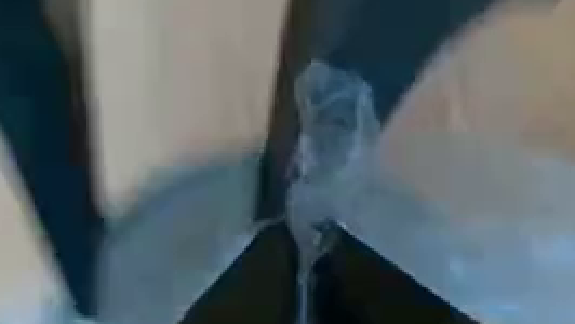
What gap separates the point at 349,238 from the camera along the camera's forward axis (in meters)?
0.098

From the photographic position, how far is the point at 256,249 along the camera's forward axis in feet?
0.305

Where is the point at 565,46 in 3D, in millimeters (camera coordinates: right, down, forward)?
(99, -42, 257)

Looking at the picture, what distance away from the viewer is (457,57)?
0.835 feet

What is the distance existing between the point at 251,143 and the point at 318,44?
0.455ft

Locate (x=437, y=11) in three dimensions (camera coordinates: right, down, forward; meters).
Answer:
(0.021, -0.022, 0.101)

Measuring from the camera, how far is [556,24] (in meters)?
0.260

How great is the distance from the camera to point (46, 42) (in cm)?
9.4

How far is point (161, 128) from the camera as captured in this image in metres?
0.242

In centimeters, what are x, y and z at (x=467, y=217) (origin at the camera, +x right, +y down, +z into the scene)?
(6.0, 1.8, 24.1)

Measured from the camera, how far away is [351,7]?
99 millimetres

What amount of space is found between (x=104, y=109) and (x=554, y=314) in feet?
0.543

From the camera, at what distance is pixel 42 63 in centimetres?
9.6

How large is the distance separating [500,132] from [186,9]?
120 millimetres

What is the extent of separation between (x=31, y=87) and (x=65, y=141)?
0.010m

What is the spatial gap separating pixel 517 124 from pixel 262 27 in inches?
3.78

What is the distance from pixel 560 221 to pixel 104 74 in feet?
0.541

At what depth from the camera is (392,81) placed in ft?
0.368
